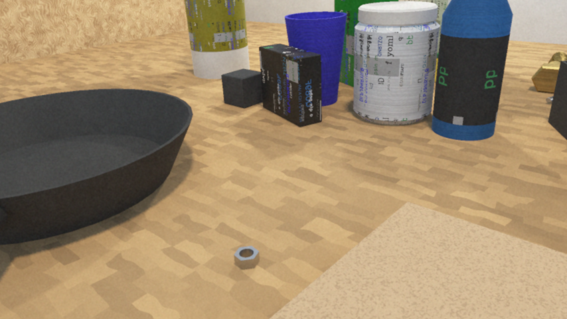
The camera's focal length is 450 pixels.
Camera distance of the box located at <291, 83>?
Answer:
About 0.455 metres.
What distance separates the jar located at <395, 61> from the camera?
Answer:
Roughly 0.426 metres from the viewpoint.
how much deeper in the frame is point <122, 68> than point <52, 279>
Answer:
I'd say 0.506 metres.
